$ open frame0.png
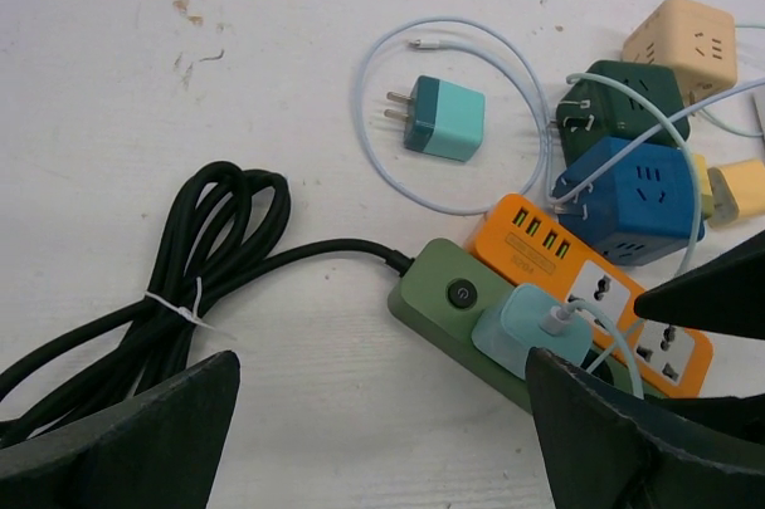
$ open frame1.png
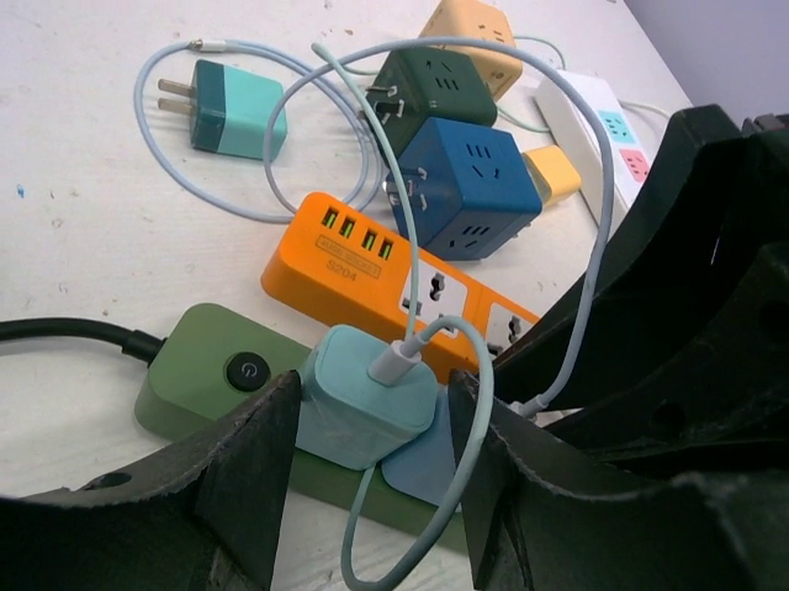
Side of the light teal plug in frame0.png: right.
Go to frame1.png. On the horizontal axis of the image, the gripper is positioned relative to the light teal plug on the right.
